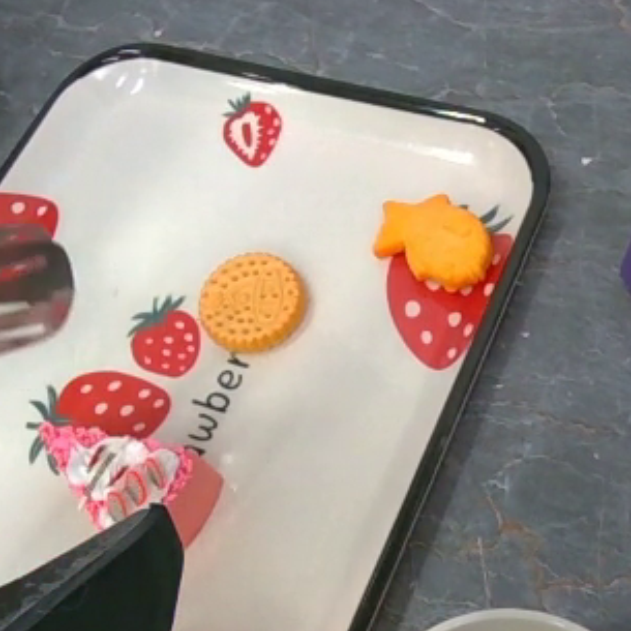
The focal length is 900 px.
[request] Would shifting the orange star a little to the left in the picture bring it closer to the round cookie there?
A) yes
B) no
[reply] A
[request] If the round cookie tows the orange star behind it, which way is the pair heading in the image, left or right?
A) left
B) right
[reply] A
